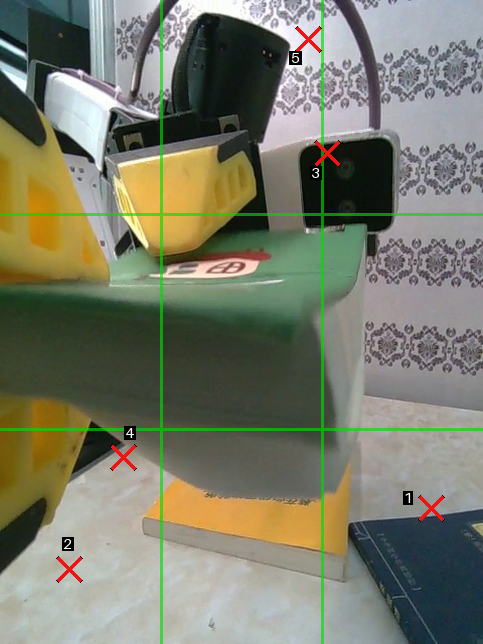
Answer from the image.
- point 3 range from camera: 178 mm
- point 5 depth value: 615 mm
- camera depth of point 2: 250 mm
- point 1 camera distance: 320 mm
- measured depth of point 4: 395 mm
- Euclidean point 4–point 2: 146 mm
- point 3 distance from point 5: 575 mm
